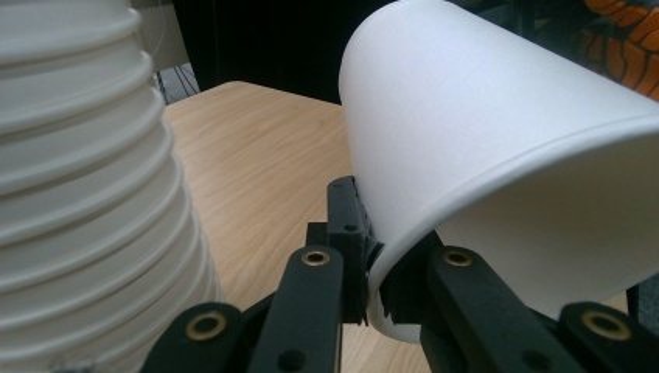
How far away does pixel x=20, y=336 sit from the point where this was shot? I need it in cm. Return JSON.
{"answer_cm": 10.1}
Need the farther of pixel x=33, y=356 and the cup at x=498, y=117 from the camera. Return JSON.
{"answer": "pixel x=33, y=356"}
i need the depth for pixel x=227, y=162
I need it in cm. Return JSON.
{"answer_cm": 40.0}
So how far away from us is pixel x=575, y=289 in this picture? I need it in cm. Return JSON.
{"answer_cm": 12.2}
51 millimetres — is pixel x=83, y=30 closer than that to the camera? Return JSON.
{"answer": false}
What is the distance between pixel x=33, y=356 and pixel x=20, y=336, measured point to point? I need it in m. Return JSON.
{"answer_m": 0.009}
